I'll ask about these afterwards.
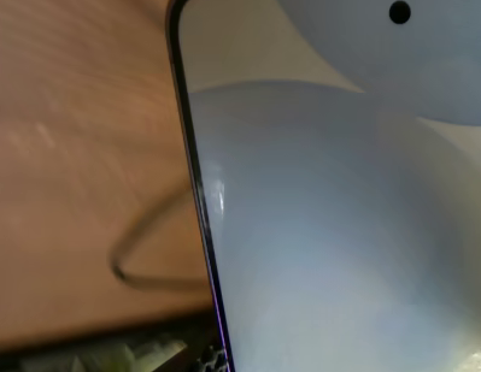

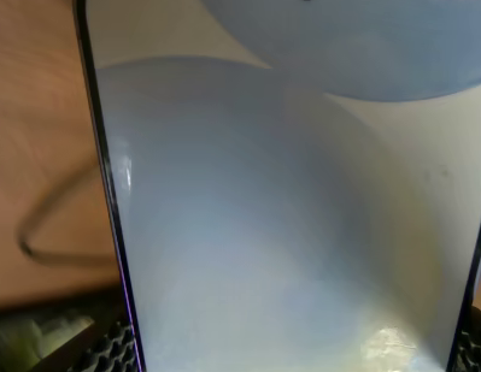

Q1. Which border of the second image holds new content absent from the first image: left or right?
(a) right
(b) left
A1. (a)

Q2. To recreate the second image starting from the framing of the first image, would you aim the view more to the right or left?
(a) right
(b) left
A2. (a)

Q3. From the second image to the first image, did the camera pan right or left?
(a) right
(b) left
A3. (b)

